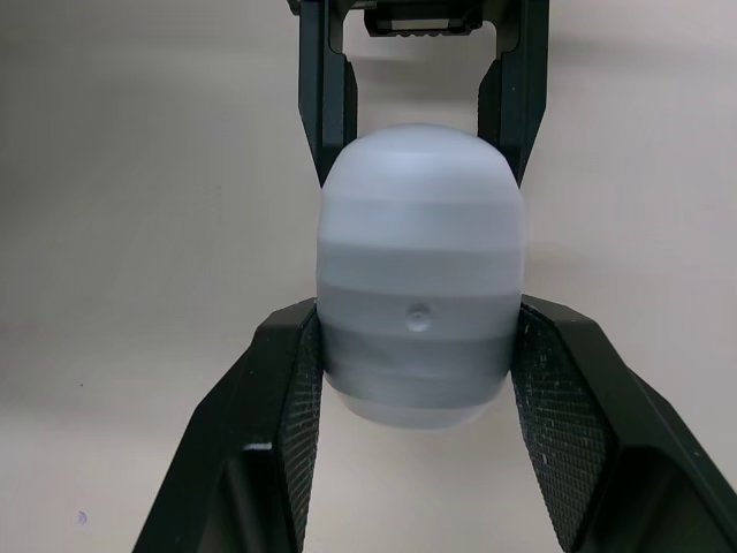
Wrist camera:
Operator: Give me the range from the camera to the spot at (x=387, y=33).
(A) 83 mm
(B) 205 mm
(C) 53 mm
(D) 130 mm
Robot: D
Operator: Which one is more distant from the lens: the spot at (x=450, y=174) or the spot at (x=366, y=24)?
(A) the spot at (x=450, y=174)
(B) the spot at (x=366, y=24)
Robot: B
Operator: Camera distance of the spot at (x=531, y=455)?
(A) 85 mm
(B) 166 mm
(C) 22 mm
(D) 43 mm
Robot: A
Operator: The spot at (x=513, y=213) is less than 200 mm from camera, true?
(A) No
(B) Yes
Robot: B
Operator: i need the depth for the spot at (x=434, y=387)
(A) 10 mm
(B) 84 mm
(C) 20 mm
(D) 41 mm
Robot: B
Operator: Let me know the depth of the spot at (x=554, y=520).
(A) 189 mm
(B) 118 mm
(C) 73 mm
(D) 304 mm
Robot: C
